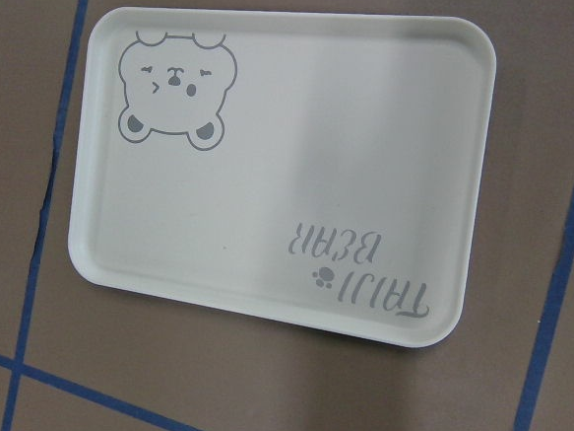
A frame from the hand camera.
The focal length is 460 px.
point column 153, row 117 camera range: 366mm.
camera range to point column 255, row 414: 350mm.
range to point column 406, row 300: 318mm.
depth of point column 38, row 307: 400mm.
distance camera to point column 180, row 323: 365mm.
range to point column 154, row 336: 371mm.
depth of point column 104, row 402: 384mm.
